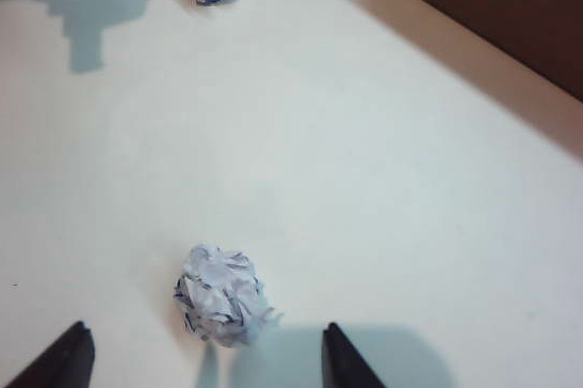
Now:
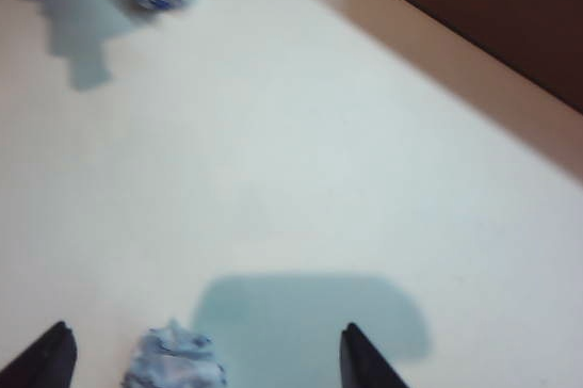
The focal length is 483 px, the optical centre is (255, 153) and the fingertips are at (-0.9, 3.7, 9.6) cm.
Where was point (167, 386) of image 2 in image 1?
[212, 284]
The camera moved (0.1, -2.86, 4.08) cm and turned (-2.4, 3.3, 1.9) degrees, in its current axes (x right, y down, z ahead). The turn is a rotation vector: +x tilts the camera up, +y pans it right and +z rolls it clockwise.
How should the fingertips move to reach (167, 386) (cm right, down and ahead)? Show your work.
In image 1: (212, 284)
Lens distortion: small
Corrected for the turn = (212, 284) rotated by (2.4, -3.3, -1.9) degrees = (188, 265)
Parallax in y = 265 - 386 = -121 px
Pixels from centre = 265 - 153 = 112 px
Depth = (focal length · move down - pixels from centre · move ahead) / parallax = (483 · (-2.86) - 112 · 4.08) / (-121) = (-1381.38 - 456.96) / (-121) = -1838.34 / (-121) = 15.2 cm
Right of the camera = (x - centre x) · depth / focal length = (167 - 255) · 15.2 / 483 = -2.8 cm
Down from the camera = (y - centre y) · depth / focal length = (386 - 153) · 15.2 / 483 = 7.3 cm
From the fingertips = (right, down, depth) - fingertips = (-2.8, 7.3, 15.2) - (-0.9, 3.7, 9.6) = (-1.9, 3.6, 5.6) cm
Between the fingers? no
